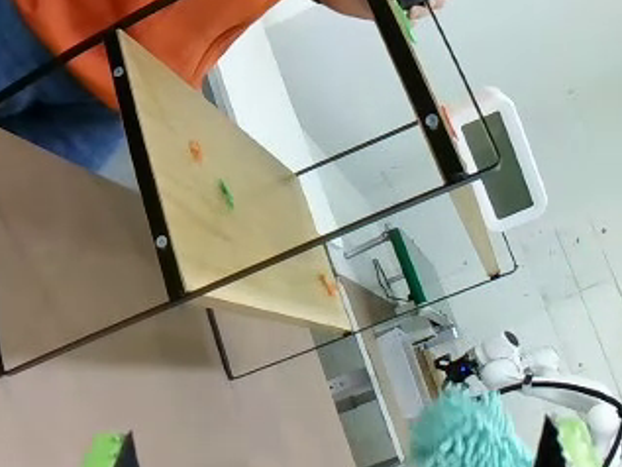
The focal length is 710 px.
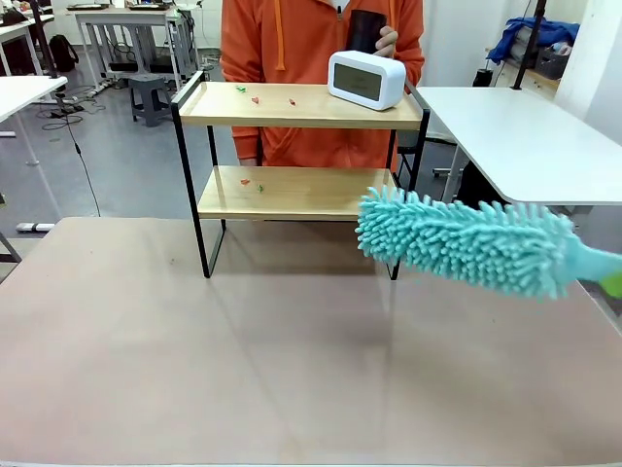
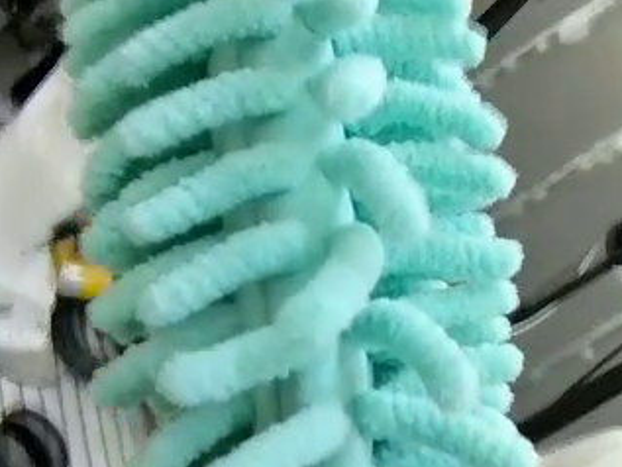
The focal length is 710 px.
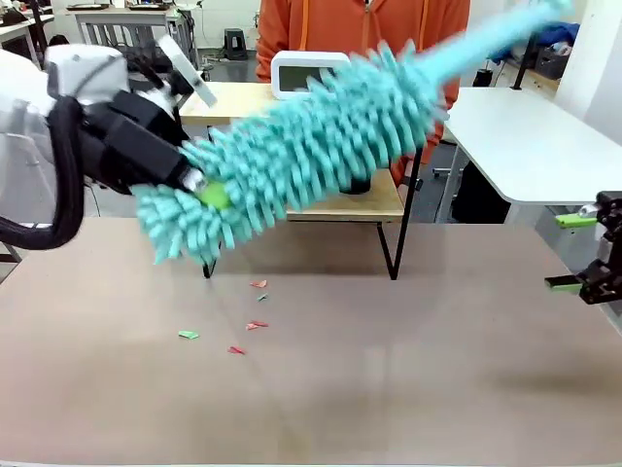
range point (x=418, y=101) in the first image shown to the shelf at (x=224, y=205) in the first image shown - 7.9 inches
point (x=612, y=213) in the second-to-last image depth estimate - 95.4 inches
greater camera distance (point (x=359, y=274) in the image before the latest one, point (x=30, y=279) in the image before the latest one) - Point (x=30, y=279) in the image before the latest one
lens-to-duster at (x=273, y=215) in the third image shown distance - 3.5 inches
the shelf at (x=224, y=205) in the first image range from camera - 21.0 inches
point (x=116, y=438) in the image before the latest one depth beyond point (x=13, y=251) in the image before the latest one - 6.5 inches
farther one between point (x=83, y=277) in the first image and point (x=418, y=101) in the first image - Point (x=83, y=277) in the first image
